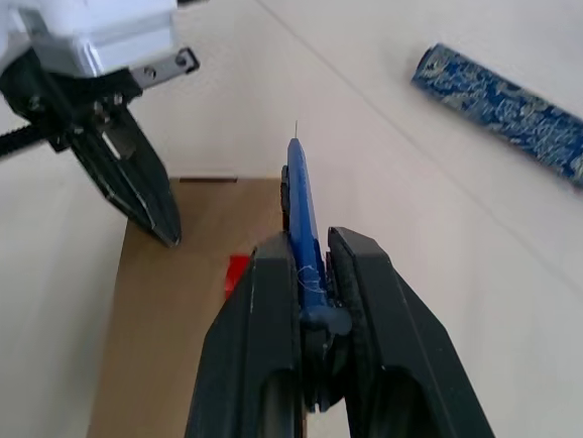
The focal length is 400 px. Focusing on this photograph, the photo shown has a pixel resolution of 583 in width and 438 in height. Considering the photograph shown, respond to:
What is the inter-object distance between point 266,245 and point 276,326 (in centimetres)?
2.5

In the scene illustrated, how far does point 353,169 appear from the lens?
32.7 centimetres

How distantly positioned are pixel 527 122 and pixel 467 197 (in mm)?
89

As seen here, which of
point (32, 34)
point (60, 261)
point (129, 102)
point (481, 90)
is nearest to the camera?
point (32, 34)

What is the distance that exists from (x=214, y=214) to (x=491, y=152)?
0.258 meters

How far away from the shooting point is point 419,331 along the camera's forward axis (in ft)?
0.208

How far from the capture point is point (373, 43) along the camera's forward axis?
0.406 metres

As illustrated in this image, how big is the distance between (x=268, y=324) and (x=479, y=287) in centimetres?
26.7

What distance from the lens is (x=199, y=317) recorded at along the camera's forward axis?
199 millimetres

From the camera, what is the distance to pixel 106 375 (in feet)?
0.599

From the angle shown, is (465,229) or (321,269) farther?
(465,229)

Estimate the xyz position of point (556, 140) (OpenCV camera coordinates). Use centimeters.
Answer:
(22.4, -6.6, 33.1)

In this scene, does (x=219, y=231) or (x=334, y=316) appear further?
(x=219, y=231)

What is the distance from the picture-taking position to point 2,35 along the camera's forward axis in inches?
5.41

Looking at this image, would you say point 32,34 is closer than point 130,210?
Yes

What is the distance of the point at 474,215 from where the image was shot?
0.316 m

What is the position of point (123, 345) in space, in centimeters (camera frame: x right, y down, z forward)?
(-8.0, 6.0, 19.0)

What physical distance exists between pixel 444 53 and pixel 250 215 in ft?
0.838

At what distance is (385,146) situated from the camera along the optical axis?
13.43 inches

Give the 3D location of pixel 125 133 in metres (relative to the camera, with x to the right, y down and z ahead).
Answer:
(-0.079, -0.041, 0.188)

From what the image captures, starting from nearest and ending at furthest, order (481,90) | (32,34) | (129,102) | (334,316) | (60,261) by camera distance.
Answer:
(334,316) < (32,34) < (129,102) < (60,261) < (481,90)

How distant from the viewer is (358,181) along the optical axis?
0.322 metres

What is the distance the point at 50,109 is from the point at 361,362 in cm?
17.5
